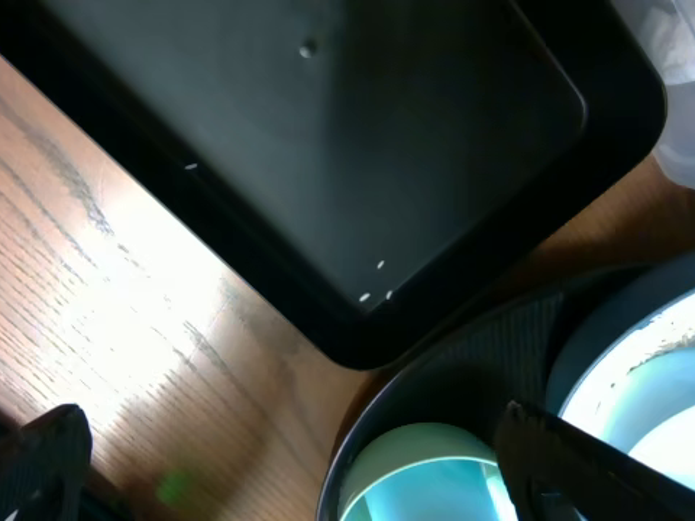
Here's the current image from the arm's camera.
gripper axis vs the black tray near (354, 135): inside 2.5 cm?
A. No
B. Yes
A.
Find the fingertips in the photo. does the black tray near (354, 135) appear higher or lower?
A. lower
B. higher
B.
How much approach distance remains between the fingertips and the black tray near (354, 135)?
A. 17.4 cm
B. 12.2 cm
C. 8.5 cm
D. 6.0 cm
A.
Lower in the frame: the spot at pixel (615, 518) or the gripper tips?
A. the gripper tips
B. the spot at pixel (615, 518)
B.
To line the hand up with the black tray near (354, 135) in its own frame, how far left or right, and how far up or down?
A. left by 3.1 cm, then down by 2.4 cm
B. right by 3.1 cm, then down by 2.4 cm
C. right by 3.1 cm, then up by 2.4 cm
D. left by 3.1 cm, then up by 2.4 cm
C.
